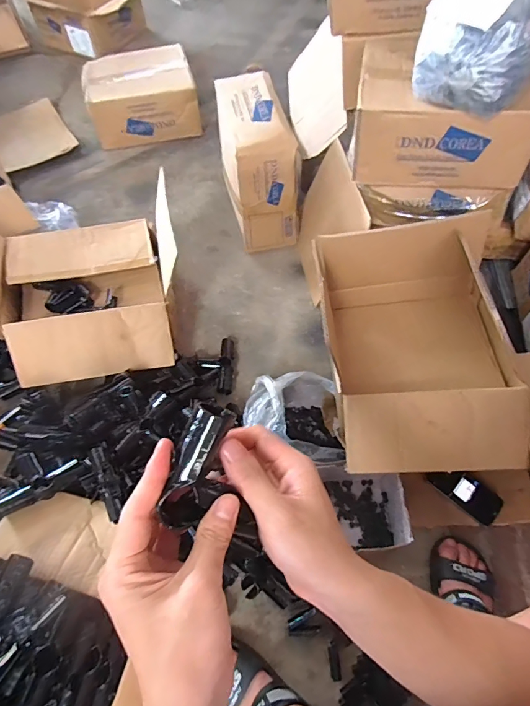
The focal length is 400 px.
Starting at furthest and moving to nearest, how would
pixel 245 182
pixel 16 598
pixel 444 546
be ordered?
pixel 245 182
pixel 444 546
pixel 16 598

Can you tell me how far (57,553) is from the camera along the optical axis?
0.610 meters

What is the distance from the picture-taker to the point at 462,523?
722mm

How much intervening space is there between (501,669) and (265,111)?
1063 mm

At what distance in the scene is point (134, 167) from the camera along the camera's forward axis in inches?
52.86

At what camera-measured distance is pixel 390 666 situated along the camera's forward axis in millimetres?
283

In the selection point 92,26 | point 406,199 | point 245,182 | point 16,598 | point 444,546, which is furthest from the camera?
point 92,26

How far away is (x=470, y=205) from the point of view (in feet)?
2.737

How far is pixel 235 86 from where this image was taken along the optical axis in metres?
1.056

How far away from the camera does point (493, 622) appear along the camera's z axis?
0.286m

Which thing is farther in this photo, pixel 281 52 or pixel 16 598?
pixel 281 52

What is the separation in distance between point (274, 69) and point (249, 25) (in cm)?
20.6

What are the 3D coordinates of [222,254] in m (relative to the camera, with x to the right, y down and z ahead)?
(-0.116, -0.269, 1.173)

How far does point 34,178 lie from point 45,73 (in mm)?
673

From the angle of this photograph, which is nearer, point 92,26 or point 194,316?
point 194,316

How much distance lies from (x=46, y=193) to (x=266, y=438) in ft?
4.025

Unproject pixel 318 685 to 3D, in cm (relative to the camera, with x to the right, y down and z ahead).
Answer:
(9.0, 56.6, 62.7)

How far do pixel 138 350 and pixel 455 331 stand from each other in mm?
645

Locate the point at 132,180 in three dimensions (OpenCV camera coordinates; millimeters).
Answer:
(-404, -521, 1320)

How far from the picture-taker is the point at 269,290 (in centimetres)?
106.6

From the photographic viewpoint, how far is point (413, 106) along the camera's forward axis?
71.8cm

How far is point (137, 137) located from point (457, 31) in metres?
1.014

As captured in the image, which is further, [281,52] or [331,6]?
[281,52]
